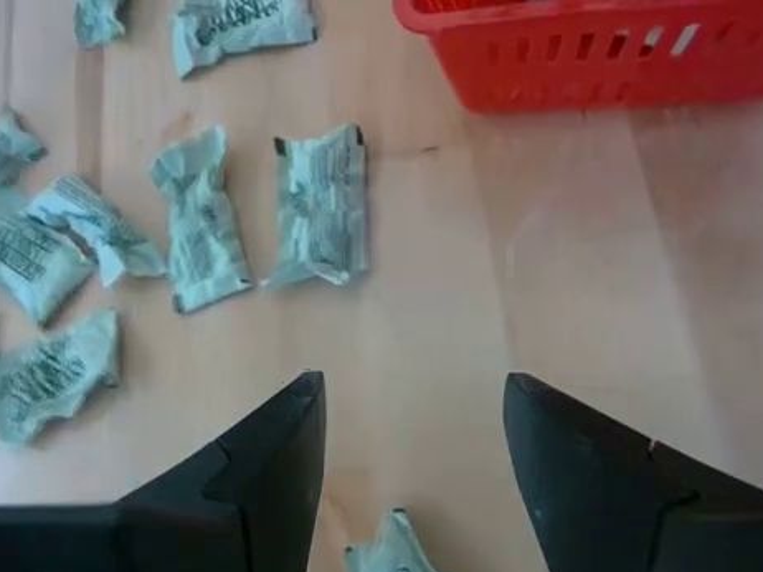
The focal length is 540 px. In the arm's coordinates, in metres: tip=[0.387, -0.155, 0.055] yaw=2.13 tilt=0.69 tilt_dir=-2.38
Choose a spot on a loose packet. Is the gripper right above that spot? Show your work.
Loose packet: pixel (393, 561)
Going straight down, the gripper lands at: (429, 418)
Error right in the image ~ -0.010 m
Error up in the image ~ -0.037 m
Image right, in the arm's axes = (cos(yaw), sin(yaw)) = (cos(2.13), sin(2.13)) = (-0.531, 0.848)
Image up, in the arm's axes = (-sin(yaw), cos(yaw)) = (-0.848, -0.531)
Move = error right * image right + error up * image up = -0.010 * (-0.531, 0.848) + (-0.037) * (-0.848, -0.531) = (0.037, 0.011) m
New position = tip + move = (0.387, -0.155) + (0.037, 0.011) = (0.424, -0.144) m
Length of the move = sqrt(0.037**2 + 0.011**2) = 0.039 m
Lined up (within 0.02 m)? 0.039 >= 0.02, so no
